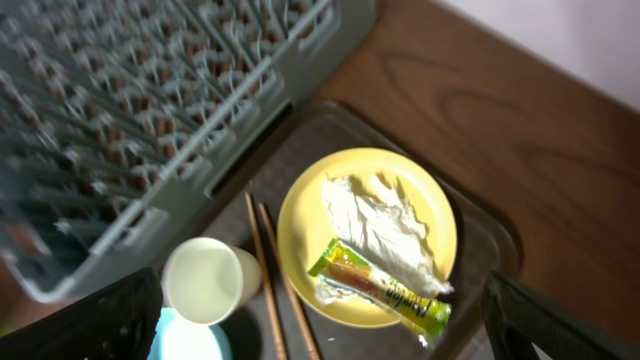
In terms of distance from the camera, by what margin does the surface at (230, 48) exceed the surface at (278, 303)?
The camera's distance to the surface at (230, 48) is greater than its distance to the surface at (278, 303) by 2.6 in.
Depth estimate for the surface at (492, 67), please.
The surface at (492, 67) sits 14.9 in from the camera.
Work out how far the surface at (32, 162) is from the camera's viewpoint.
In this image, the depth of the surface at (32, 162) is roughly 16.2 in.
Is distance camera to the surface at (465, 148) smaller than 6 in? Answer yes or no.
No
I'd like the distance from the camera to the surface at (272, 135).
Measured from the camera, the surface at (272, 135) is 15.9 in away.
